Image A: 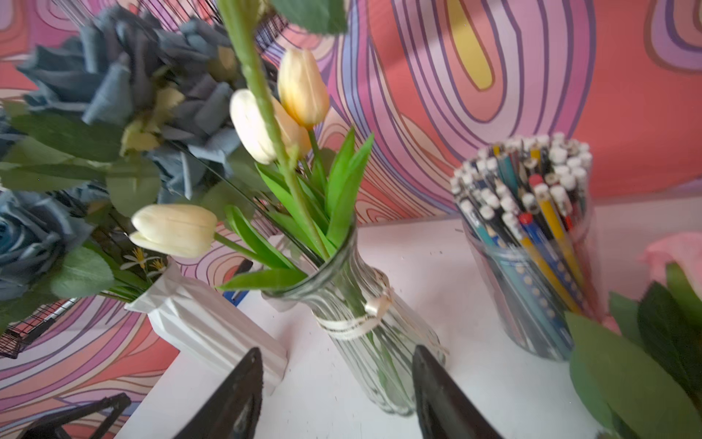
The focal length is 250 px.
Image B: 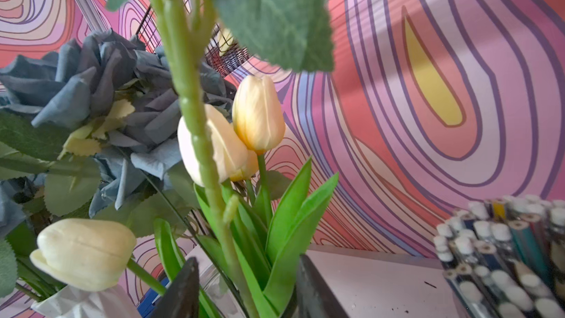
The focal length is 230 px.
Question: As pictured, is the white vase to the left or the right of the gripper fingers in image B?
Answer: Left

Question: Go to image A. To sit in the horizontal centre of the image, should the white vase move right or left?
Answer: Right

